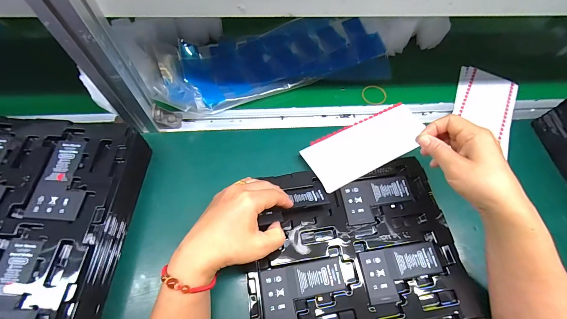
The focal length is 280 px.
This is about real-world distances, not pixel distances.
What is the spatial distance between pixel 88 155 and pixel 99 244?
0.386 feet

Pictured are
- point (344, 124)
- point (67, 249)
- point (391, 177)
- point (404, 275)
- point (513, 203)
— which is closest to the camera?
point (513, 203)

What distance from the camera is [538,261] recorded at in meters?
0.275

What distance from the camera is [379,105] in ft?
1.618

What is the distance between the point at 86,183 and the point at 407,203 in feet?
1.388

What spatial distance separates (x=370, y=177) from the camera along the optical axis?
1.348 ft

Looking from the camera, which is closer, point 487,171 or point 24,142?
point 487,171

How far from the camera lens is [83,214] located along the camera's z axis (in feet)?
1.063

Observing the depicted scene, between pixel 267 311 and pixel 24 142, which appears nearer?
pixel 267 311

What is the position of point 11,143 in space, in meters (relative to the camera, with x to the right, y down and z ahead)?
(-0.356, -0.021, 0.363)

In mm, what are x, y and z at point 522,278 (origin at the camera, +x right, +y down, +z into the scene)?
(251, 125, 290)

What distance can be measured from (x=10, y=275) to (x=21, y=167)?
0.133m

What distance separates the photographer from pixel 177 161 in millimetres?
434

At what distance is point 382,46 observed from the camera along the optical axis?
0.515 meters

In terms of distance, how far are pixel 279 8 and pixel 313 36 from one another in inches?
9.37

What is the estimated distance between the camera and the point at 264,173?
1.400 feet

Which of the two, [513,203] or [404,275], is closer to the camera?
[513,203]

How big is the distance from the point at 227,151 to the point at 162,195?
0.116 m

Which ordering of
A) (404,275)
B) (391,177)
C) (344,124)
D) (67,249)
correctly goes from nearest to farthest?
(67,249), (404,275), (391,177), (344,124)

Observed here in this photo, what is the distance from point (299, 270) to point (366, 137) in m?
0.226

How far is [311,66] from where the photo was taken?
1.679 ft

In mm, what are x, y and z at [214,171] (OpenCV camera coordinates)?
(-108, 19, 432)

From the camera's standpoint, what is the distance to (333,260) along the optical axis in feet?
1.177
